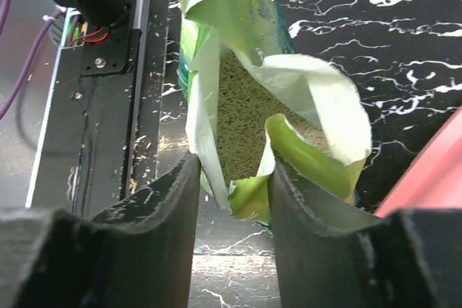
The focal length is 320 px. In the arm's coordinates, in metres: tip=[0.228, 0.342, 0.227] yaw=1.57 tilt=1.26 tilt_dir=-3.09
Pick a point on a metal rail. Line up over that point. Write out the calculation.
Metal rail: at (106, 154)
Where the gripper would land: (269, 207)
Offset right in the picture ≈ -0.203 m
Offset up in the picture ≈ 0.069 m
Picture right, in the arm's axes = (cos(yaw), sin(yaw)) = (cos(1.57), sin(1.57)) = (0.001, 1.000)
Picture up, in the arm's axes = (-sin(yaw), cos(yaw)) = (-1.000, 0.001)
Move = offset right * picture right + offset up * picture up = -0.203 * (0.001, 1.000) + 0.069 * (-1.000, 0.001) = (-0.069, -0.203) m
Goal = tip + move = (0.228, 0.342) + (-0.069, -0.203) = (0.159, 0.139) m
Length of the move = sqrt((-0.069)^2 + (-0.203)^2) = 0.214 m
Lined up already (within 0.02 m)? 0.214 >= 0.02, so no
